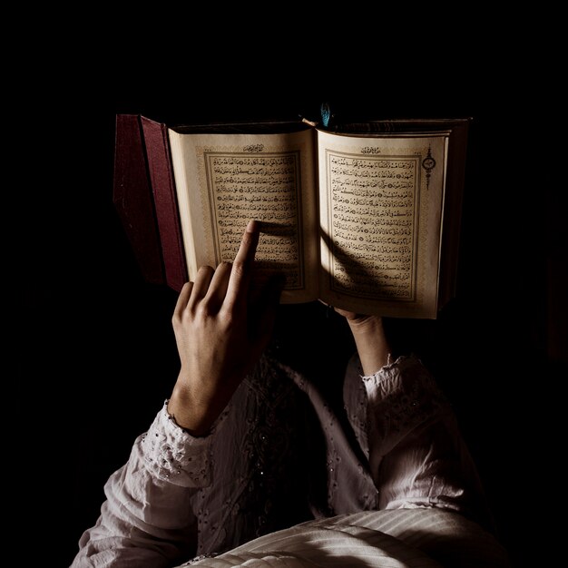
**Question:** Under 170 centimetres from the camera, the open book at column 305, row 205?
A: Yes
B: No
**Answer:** A

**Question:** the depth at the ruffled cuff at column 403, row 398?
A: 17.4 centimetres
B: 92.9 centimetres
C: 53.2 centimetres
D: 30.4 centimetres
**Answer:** B

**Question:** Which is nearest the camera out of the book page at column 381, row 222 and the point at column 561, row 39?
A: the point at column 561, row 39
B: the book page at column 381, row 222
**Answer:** B

